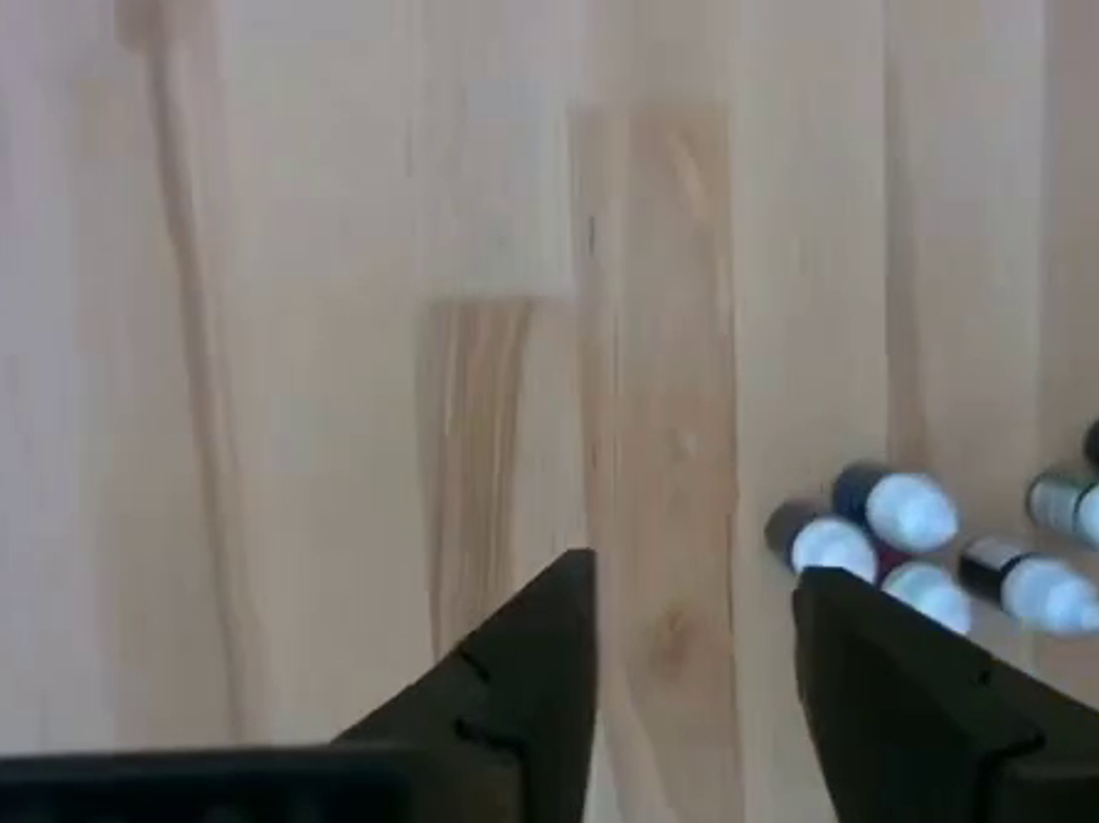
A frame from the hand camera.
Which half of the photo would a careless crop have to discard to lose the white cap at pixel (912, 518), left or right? right
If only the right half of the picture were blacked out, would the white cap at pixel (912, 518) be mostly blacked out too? yes
